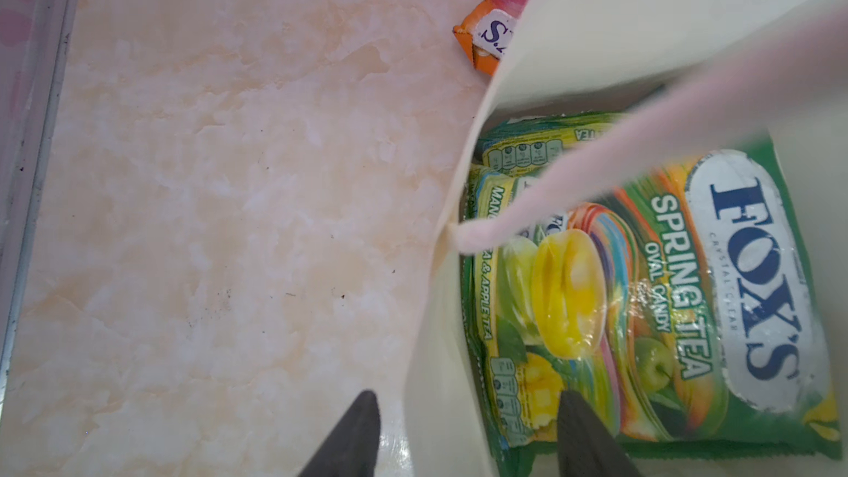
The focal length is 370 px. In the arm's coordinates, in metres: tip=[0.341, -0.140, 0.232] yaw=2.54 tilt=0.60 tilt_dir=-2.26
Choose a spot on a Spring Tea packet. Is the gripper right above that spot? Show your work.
Spring Tea packet: at (694, 307)
Where the gripper would land: (456, 299)
Error right in the picture ~ 0.094 m
Error up in the picture ~ 0.016 m (measured in the arm's xy plane; from this camera angle, the point appears below the landing spot)
Picture right, in the arm's axes = (cos(yaw), sin(yaw)) = (cos(2.54), sin(2.54)) = (-0.824, 0.566)
Picture up, in the arm's axes = (-sin(yaw), cos(yaw)) = (-0.566, -0.824)
Move = error right * picture right + error up * picture up = 0.094 * (-0.824, 0.566) + 0.016 * (-0.566, -0.824) = (-0.087, 0.040) m
Target = tip + move = (0.341, -0.140) + (-0.087, 0.040) = (0.254, -0.100) m
Distance to move = sqrt((-0.087)**2 + 0.040**2) = 0.096 m
Lined up (within 0.02 m)? 0.096 >= 0.02, so no
